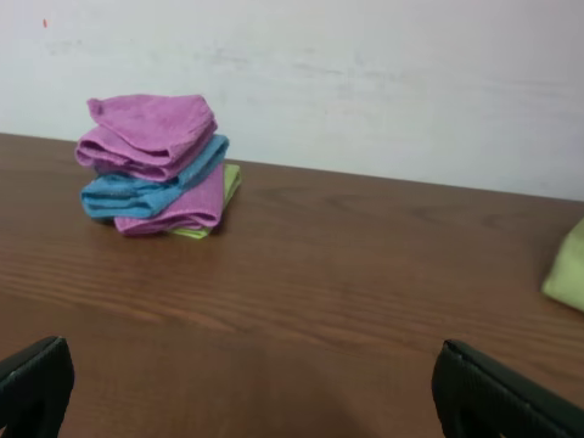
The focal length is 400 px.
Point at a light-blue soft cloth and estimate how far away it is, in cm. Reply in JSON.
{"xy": [121, 195], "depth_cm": 40.5}
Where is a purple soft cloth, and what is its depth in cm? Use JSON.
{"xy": [194, 212], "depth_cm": 40.8}
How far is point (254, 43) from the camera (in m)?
0.578
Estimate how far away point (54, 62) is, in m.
0.636
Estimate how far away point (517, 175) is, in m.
0.604
